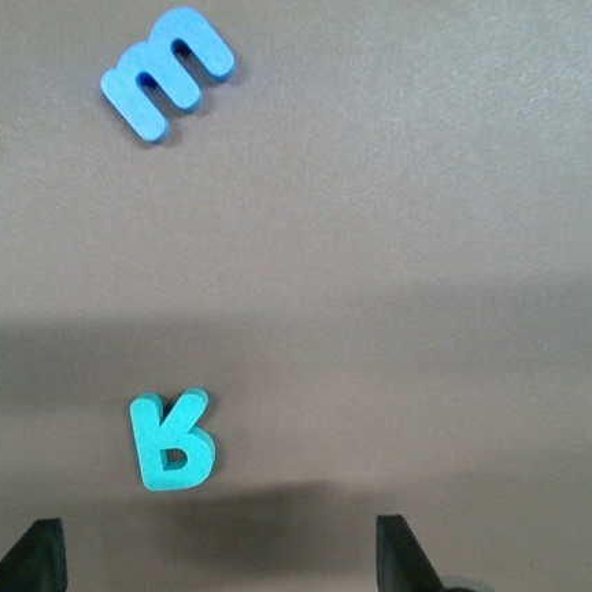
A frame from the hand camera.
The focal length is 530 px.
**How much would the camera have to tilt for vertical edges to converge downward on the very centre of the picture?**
7 degrees

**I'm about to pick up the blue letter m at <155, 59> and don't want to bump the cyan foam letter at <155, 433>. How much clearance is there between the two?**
0.08m

